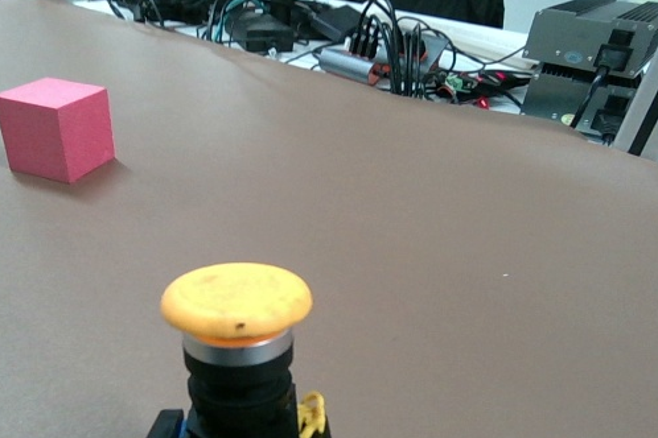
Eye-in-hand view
Looking at the picture, what's the actual width of the red cube?
Around 8.3 cm.
How far off is the red cube from whoever took this picture?
Around 36.5 cm.
